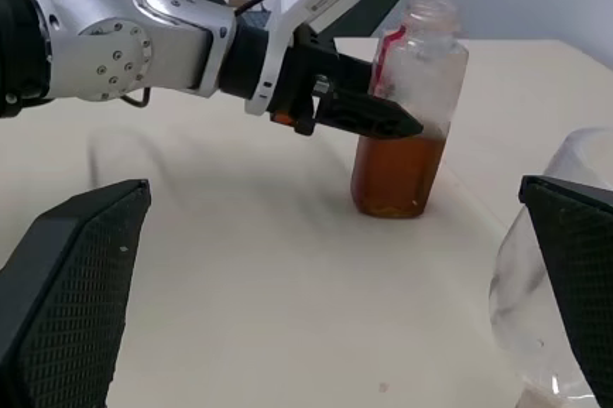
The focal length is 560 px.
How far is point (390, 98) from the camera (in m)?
0.37
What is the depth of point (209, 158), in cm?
46.0
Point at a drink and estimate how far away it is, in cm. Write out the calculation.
Location: (396, 171)
Edge pixels: (353, 177), (434, 177)
Apparent size = 434 - 353 = 81 px
Physical size ≈ 5.9 cm
Distance from the camera = focal length · physical size / apparent size = 560 · 5.9 / 81 = 40.8 cm
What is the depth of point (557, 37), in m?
0.86
